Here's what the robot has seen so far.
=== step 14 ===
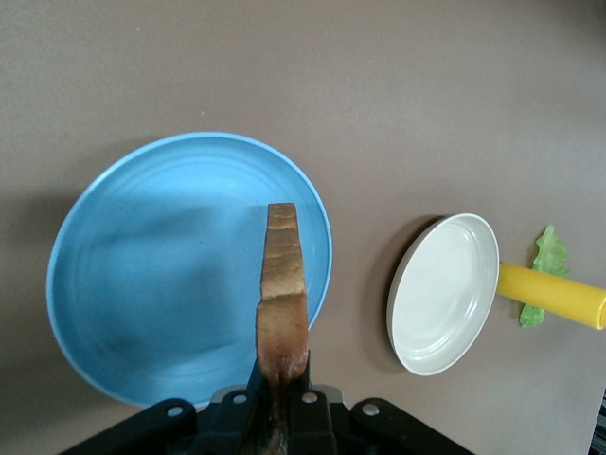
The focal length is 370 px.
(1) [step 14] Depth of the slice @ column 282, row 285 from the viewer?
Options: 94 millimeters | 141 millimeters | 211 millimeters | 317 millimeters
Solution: 141 millimeters
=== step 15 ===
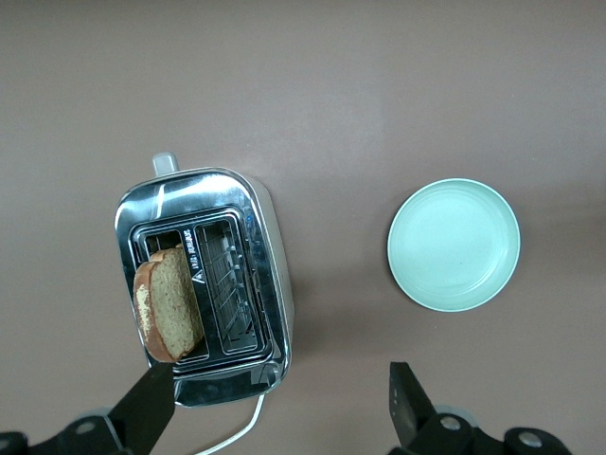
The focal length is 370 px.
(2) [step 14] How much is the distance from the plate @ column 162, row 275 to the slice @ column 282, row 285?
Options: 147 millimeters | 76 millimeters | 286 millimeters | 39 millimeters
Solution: 147 millimeters
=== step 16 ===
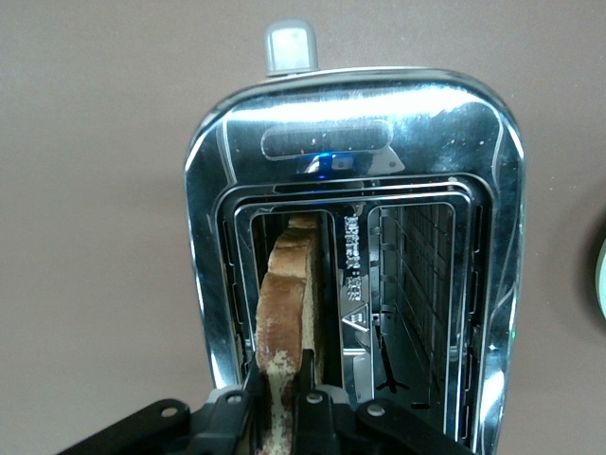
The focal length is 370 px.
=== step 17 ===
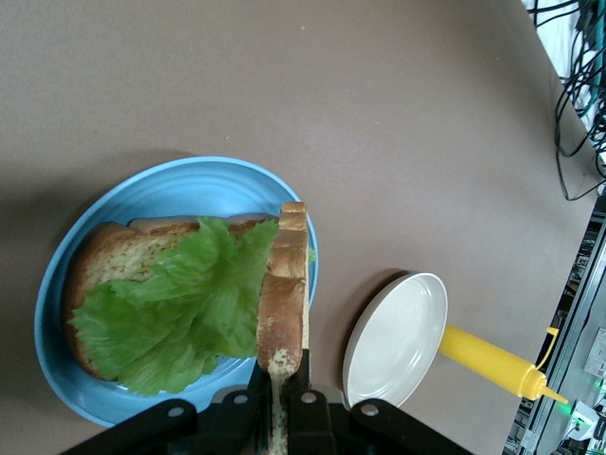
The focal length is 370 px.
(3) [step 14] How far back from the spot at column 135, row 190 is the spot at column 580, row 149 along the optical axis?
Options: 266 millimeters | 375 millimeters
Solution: 375 millimeters
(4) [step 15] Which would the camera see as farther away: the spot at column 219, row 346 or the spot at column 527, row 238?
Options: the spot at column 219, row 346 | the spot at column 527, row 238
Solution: the spot at column 527, row 238
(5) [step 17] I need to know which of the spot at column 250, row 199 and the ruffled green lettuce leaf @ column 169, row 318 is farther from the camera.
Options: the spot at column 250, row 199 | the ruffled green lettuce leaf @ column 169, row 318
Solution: the spot at column 250, row 199
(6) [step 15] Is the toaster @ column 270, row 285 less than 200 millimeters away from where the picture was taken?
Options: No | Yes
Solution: No
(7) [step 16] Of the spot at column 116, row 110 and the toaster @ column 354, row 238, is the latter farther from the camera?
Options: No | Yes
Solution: No
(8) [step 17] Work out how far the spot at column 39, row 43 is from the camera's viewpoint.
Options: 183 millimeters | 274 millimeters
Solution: 183 millimeters
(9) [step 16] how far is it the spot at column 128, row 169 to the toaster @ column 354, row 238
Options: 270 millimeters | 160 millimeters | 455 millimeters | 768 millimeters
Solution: 270 millimeters
